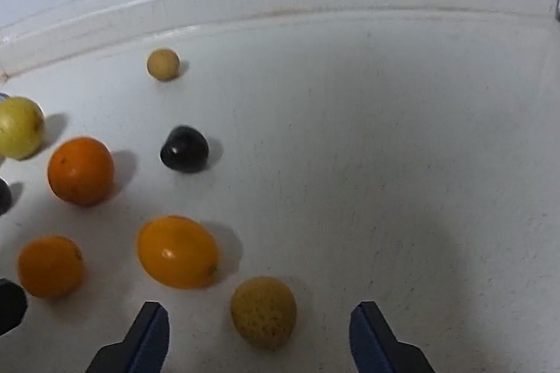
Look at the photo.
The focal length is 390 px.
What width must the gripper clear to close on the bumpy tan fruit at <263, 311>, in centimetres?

2.6 centimetres

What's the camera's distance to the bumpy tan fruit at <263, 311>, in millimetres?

139 millimetres

